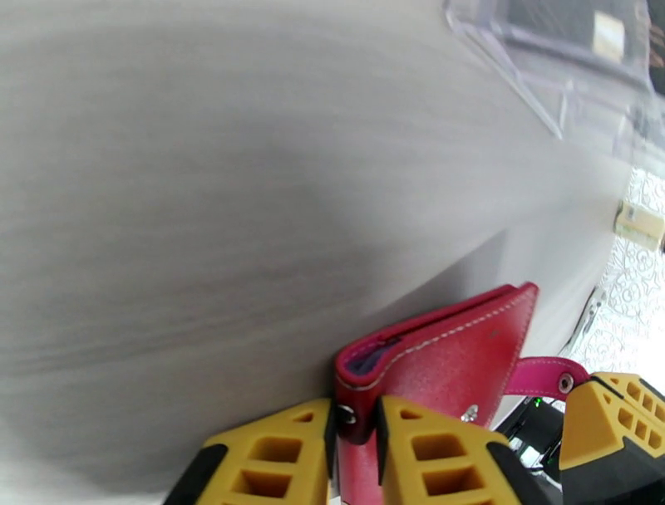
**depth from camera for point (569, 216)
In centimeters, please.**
18.5 cm, roughly.

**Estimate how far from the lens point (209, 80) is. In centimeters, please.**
Close to 4.3 cm.

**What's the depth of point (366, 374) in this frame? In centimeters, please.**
7.8 cm.

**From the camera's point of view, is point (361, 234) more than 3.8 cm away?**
Yep.

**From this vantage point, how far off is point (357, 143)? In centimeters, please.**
6.4 cm from the camera.

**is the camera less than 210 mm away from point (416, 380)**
Yep.

